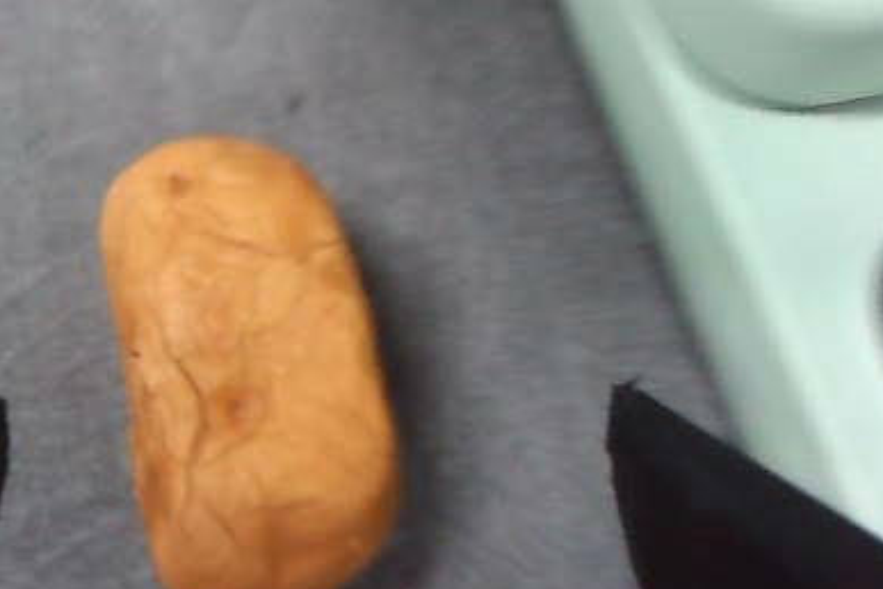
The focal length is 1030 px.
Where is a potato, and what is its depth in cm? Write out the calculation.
Pixel: (249, 373)
Endpoints: (127, 392), (378, 356)
Apparent size = √((378 − 127)² + (392 − 356)²) = 254 px
Actual size ≈ 4.6 cm
Depth = focal length × actual size / apparent size = 1030 × 4.6 / 254 = 18.7 cm
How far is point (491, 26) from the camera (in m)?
0.274
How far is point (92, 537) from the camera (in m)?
0.212
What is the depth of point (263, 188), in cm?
20.2
